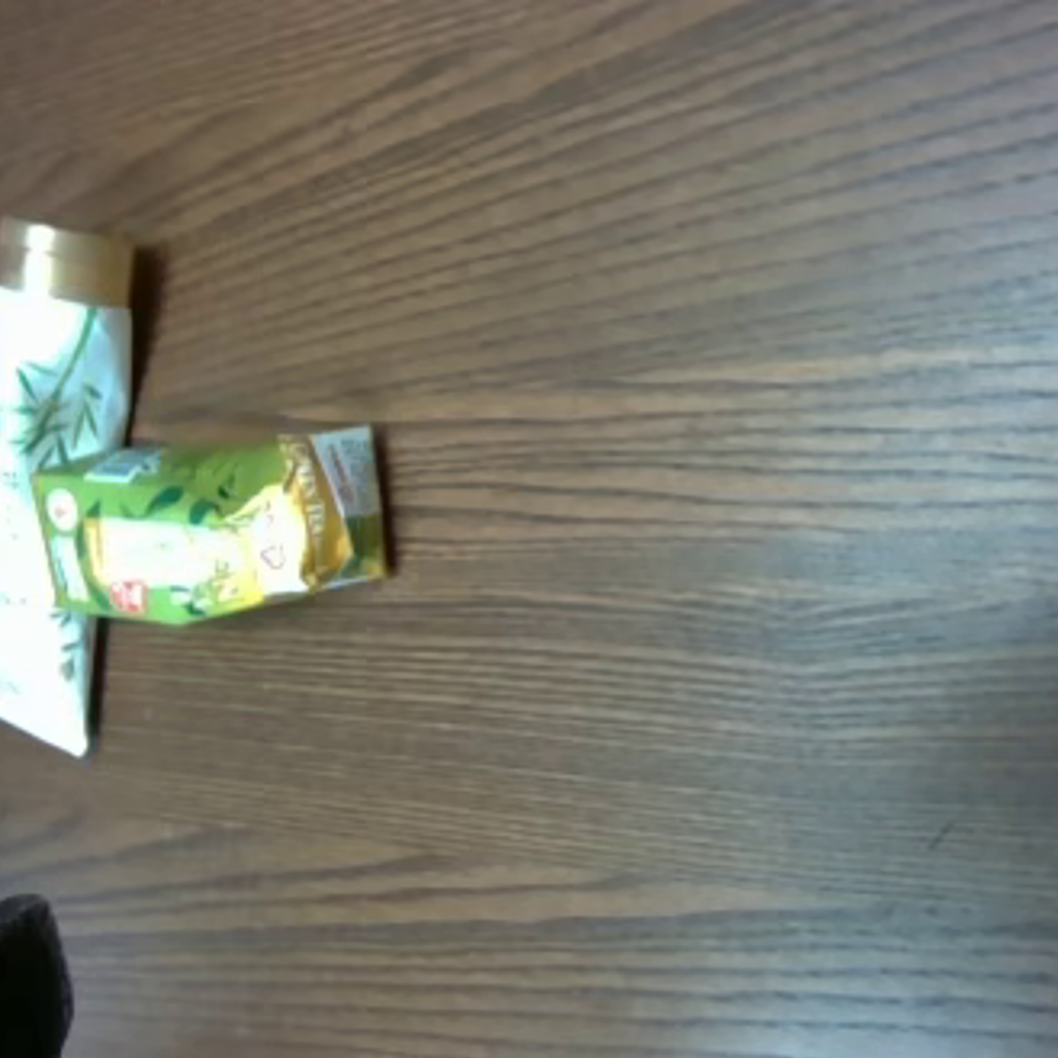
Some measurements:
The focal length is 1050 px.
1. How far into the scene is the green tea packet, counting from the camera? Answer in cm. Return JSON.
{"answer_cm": 35.4}
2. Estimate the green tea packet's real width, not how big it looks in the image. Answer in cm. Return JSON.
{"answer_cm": 6.4}
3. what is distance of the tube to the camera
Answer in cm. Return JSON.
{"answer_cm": 43.6}
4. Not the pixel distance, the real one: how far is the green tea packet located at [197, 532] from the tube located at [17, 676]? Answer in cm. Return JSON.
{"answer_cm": 14.5}
